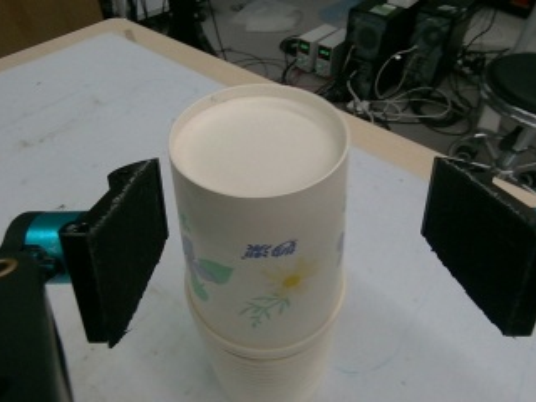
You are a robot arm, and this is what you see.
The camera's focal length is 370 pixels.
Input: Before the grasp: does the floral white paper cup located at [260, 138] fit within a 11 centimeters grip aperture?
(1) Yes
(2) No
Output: 1
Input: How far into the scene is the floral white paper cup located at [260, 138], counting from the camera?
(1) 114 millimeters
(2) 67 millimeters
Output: 1
